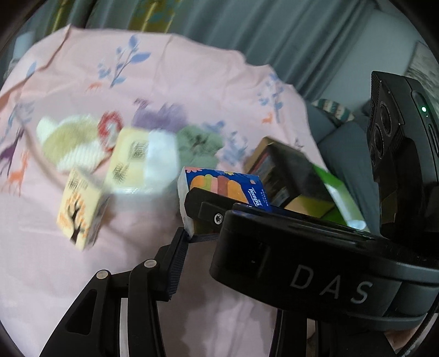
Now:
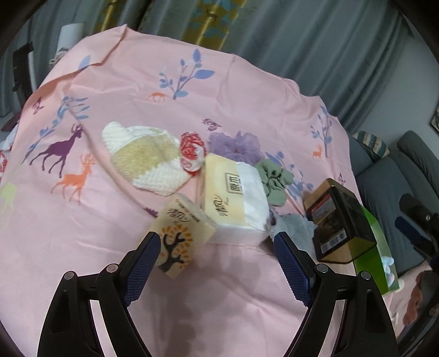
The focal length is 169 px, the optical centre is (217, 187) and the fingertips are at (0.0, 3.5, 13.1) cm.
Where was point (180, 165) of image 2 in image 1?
[99, 144]
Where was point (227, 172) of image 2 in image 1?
[135, 141]
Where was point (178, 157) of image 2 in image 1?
[98, 137]
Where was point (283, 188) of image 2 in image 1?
[213, 152]
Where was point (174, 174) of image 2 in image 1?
[91, 152]
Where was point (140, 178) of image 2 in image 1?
[61, 162]
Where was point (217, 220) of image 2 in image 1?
[114, 186]
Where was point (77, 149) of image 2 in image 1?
[19, 148]
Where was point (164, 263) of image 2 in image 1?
[72, 235]
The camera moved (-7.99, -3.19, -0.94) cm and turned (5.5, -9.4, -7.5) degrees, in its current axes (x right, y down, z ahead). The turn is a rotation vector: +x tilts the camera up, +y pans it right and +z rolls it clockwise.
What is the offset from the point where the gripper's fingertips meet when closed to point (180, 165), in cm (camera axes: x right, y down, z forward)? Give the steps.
Match in image 1: (99, 144)
Lens distortion: too large to triangulate
Depth by eye: about 25.2 cm
Right of the camera: about -5.7 cm
Down from the camera: about -3.3 cm
Offset = (right, down, depth) - fingertips = (-5.7, -3.3, 25.2) - (0.0, 3.5, 13.1) = (-5.7, -6.8, 12.1) cm
Between the fingers? no
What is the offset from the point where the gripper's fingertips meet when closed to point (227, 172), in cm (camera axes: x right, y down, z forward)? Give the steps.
Match in image 1: (135, 141)
Lens distortion: too large to triangulate
Depth by eye: about 22.9 cm
Right of the camera = (x - centre x) * depth / focal length = (227 - 217) * 22.9 / 169 = 1.4 cm
Down from the camera = (y - centre y) * depth / focal length = (172 - 187) * 22.9 / 169 = -2.0 cm
Offset = (right, down, depth) - fingertips = (1.4, -2.0, 22.9) - (0.0, 3.5, 13.1) = (1.4, -5.5, 9.8) cm
Between the fingers? no
